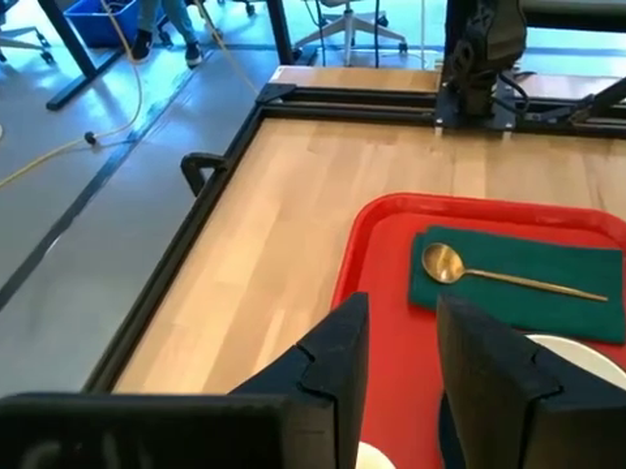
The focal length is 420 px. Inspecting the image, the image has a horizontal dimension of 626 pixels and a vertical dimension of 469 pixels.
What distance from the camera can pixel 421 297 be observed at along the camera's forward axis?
481mm

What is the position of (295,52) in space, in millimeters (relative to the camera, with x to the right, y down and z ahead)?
(-95, -1045, 2447)

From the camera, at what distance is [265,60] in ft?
8.926

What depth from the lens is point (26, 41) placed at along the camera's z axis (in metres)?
3.150

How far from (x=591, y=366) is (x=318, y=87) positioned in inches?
25.08

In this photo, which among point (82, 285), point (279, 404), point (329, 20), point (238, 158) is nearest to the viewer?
point (279, 404)

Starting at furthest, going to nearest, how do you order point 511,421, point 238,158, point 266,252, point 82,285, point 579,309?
point 82,285 > point 238,158 > point 266,252 > point 579,309 > point 511,421

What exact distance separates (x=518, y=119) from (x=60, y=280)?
5.800 ft

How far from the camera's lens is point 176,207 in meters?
1.942

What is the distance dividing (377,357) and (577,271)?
25.7cm

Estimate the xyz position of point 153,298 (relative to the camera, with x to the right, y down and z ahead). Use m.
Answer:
(-0.195, 0.080, 0.538)

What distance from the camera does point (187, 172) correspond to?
68.4 centimetres

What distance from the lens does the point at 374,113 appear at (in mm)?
711

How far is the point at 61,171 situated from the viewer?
7.363 feet

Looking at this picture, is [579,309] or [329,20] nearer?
[579,309]

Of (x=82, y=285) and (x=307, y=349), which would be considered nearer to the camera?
(x=307, y=349)

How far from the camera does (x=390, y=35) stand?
2360 millimetres

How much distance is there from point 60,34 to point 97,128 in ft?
2.290

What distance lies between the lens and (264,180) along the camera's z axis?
26.22 inches

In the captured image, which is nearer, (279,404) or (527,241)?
(279,404)

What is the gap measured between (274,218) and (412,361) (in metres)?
0.283

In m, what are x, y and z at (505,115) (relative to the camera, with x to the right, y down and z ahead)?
(0.304, -0.189, 0.640)

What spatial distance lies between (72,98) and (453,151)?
2.767 m
